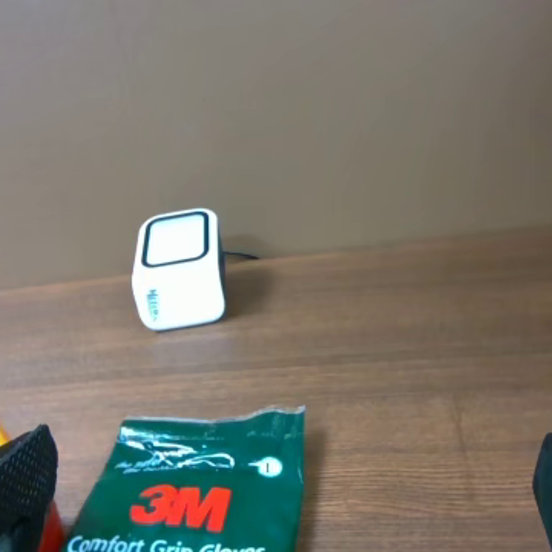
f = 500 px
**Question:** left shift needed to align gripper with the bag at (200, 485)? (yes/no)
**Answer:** yes

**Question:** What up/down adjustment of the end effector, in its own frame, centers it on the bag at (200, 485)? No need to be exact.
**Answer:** Go 17 cm down.

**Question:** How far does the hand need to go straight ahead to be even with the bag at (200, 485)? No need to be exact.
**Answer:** About 15 cm, forward only.

